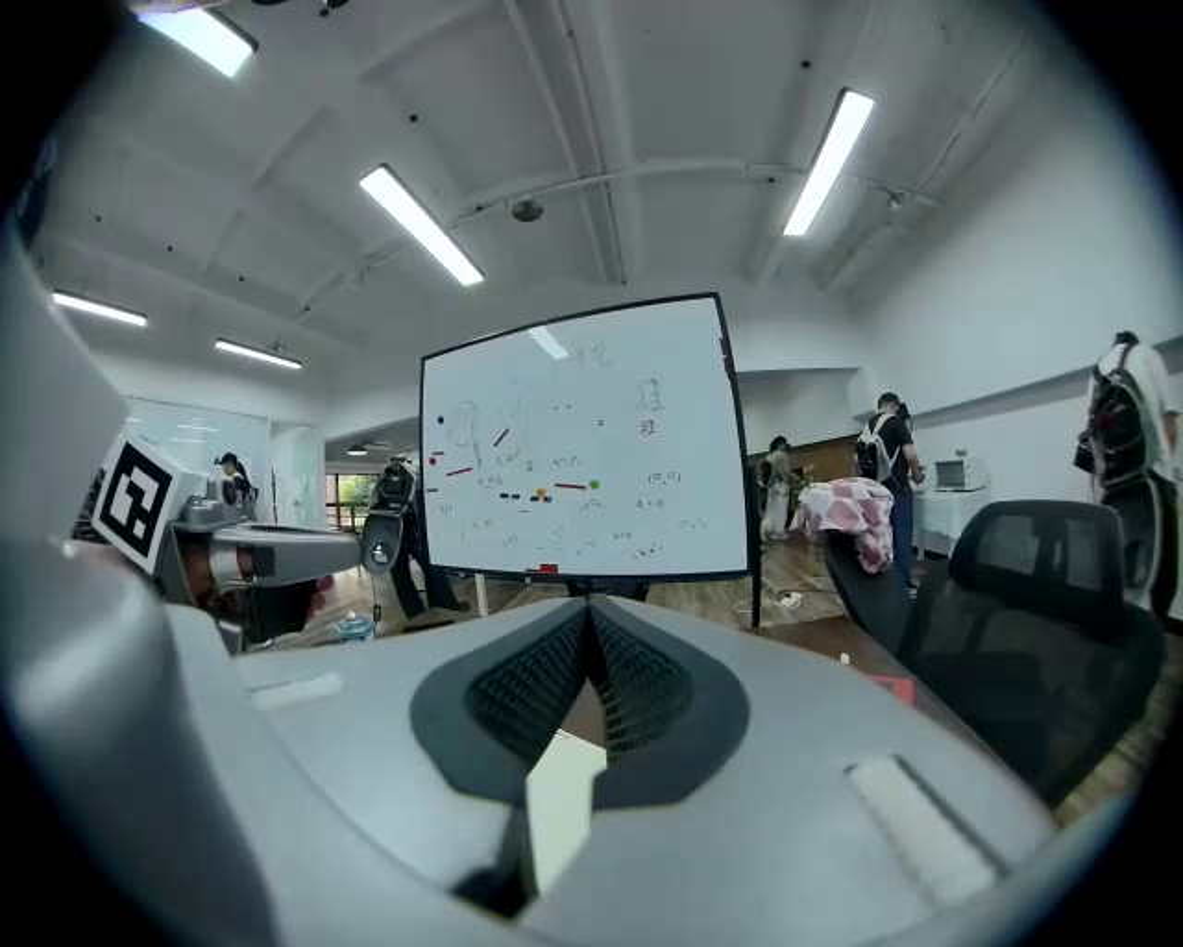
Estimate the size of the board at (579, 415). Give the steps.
Actual span ≈ 89.9 cm
Opposite edges: (572, 317), (591, 578)
Span in the image = √((591 - 572)² + (578 - 317)²) = 262 px
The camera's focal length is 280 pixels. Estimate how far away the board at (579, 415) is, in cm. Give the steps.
Depth = focal length · actual span / span in the image = 280 · 89.9 / 262 = 96.1 cm
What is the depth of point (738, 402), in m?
0.79
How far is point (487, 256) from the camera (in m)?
2.66
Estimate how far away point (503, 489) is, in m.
0.97
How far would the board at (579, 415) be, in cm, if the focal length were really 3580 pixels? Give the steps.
Depth = focal length · actual span / span in the image = 3580 · 89.9 / 262 = 1228.4 cm
